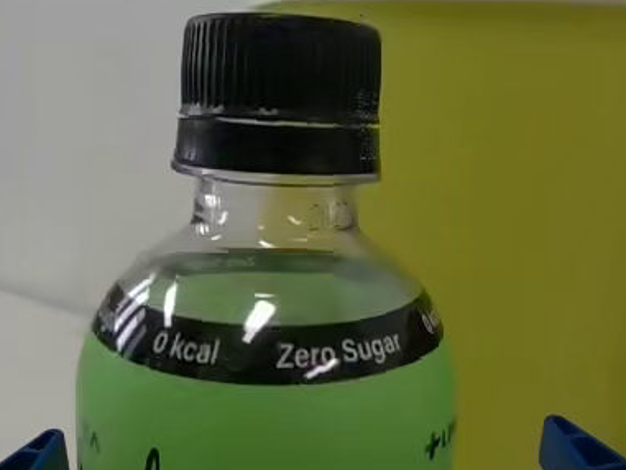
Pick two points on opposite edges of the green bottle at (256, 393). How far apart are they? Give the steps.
Physical size ≈ 5.6 cm
Endpoints: (76, 393), (451, 393)
Apparent size = 451 - 76 = 375 px
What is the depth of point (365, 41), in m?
0.090
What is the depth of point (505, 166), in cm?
18.2
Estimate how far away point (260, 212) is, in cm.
9.0
